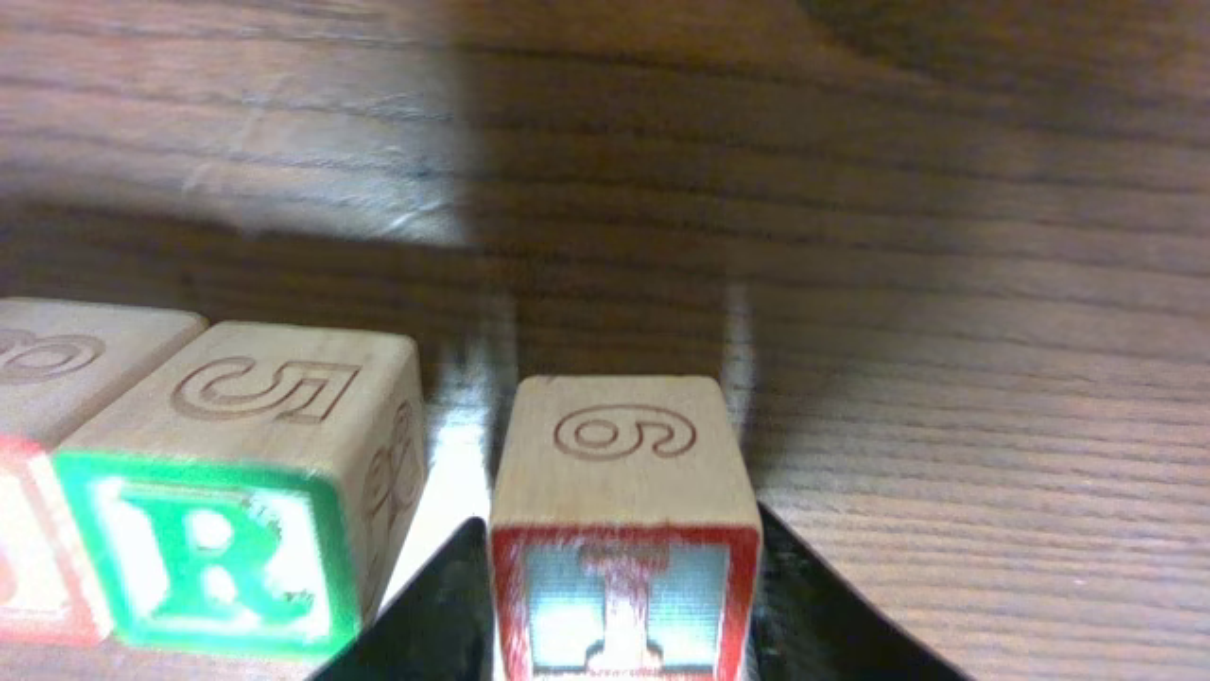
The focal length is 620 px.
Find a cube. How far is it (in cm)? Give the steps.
Location: (624, 504)
Opposite edges: (492, 528), (760, 528)
Apparent size = 760 - 492 = 268 px
Actual size: about 3.0 cm
Distance = focal length * actual size / apparent size = 620 * 3.0 / 268 = 6.9 cm
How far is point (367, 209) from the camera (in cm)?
8.0
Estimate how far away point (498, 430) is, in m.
0.096
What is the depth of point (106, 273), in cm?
8.4
